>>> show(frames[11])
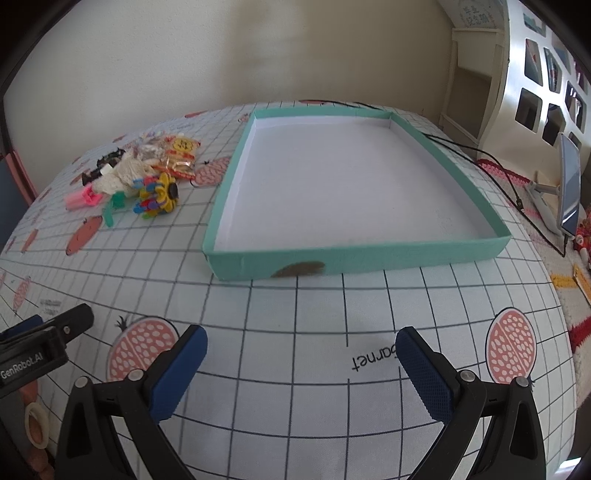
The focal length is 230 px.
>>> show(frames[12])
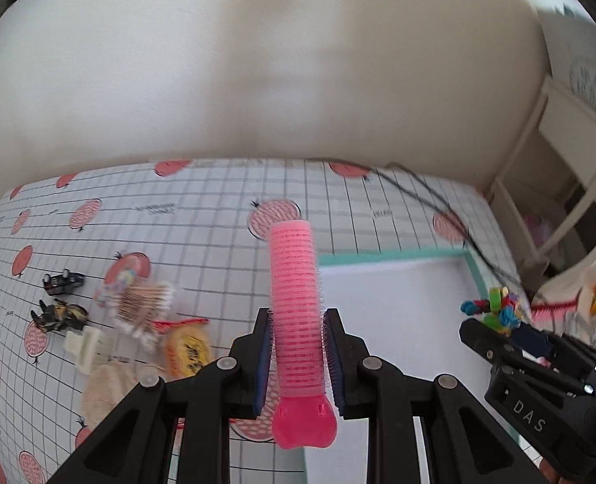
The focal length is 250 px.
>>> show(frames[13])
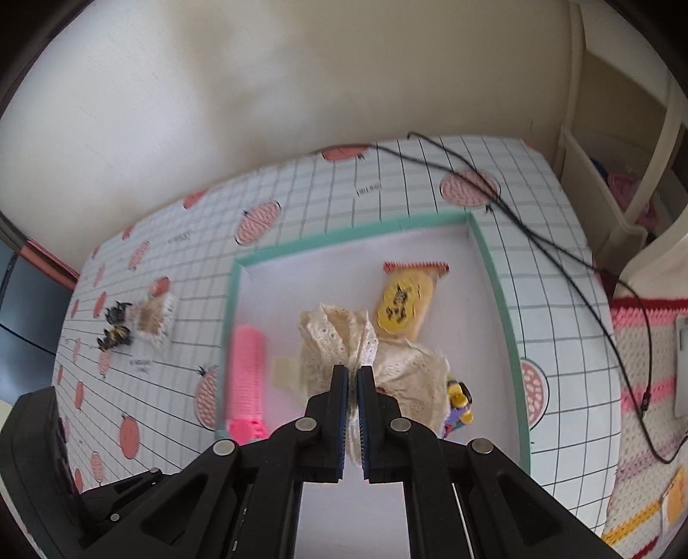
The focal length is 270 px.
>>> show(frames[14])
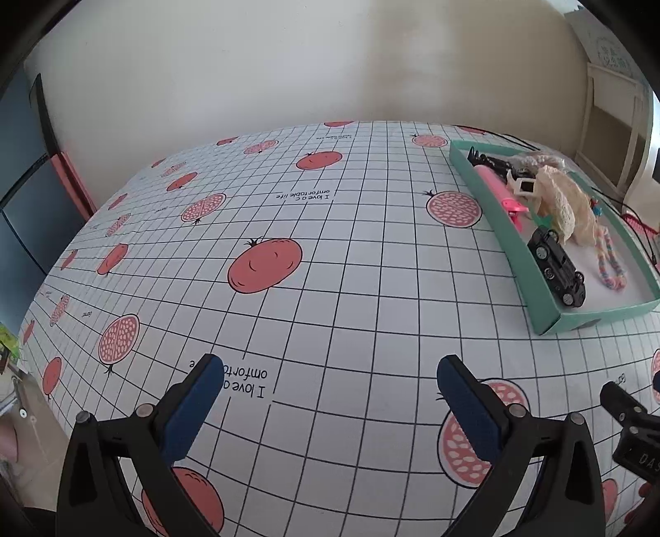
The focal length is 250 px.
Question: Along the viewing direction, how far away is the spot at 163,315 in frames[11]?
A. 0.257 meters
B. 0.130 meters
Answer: B

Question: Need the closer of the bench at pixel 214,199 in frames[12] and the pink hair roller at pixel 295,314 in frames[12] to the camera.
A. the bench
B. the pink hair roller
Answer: B

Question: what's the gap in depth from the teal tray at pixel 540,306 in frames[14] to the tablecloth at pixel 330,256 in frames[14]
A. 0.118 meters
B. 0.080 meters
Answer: B

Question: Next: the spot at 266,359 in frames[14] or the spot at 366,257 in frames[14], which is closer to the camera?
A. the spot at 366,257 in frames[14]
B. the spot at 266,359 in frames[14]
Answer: B

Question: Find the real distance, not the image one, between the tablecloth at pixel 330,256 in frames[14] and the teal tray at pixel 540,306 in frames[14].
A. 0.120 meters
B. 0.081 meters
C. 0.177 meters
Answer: C

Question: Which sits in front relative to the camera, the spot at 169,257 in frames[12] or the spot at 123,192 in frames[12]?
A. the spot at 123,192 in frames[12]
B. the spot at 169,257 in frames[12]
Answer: B

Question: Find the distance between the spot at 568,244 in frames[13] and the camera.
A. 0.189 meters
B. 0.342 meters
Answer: A

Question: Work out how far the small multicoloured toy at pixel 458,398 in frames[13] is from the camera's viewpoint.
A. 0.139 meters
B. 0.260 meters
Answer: A

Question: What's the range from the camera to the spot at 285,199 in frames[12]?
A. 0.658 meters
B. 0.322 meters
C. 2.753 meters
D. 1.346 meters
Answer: B

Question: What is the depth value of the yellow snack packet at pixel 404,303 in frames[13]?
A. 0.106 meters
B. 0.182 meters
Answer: B

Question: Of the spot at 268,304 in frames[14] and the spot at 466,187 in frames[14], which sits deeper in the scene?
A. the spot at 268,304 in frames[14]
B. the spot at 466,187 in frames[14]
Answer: B

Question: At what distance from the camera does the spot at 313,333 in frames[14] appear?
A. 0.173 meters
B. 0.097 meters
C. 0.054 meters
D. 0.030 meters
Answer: A

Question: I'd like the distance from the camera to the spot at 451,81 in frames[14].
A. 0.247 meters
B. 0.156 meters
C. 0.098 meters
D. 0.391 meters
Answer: D

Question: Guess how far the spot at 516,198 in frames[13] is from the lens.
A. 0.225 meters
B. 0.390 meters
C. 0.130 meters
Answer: A

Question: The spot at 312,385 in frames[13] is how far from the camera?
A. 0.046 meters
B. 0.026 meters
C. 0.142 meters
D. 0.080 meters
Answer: C

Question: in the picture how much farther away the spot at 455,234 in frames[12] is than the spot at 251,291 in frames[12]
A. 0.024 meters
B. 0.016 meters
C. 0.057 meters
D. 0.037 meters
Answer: C

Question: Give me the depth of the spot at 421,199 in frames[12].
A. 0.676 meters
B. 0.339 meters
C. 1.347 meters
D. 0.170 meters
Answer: B

